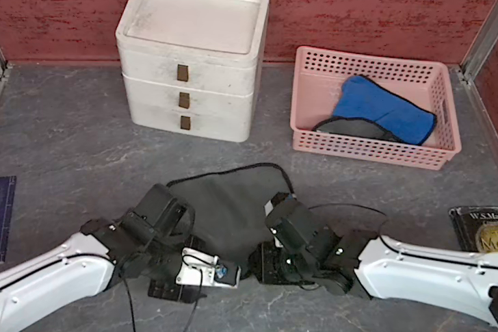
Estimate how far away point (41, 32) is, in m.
1.195
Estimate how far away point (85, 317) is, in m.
0.852
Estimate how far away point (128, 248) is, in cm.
61.3
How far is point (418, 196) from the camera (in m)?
1.009
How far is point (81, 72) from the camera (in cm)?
122.2
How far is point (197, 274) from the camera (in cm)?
71.1
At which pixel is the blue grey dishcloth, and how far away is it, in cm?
(364, 107), 114.1 cm
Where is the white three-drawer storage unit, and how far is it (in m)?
(191, 44), 0.927 m
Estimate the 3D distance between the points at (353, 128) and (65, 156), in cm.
62.9
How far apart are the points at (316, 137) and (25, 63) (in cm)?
75.0
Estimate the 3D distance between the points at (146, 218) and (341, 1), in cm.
70.9
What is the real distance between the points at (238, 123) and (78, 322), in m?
0.484
